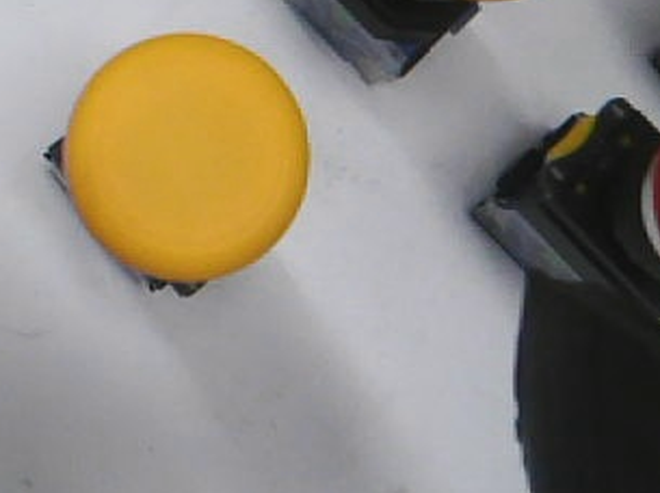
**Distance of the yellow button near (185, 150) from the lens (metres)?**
Around 0.161 metres.

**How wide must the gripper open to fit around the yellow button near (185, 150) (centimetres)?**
Around 3.7 centimetres.

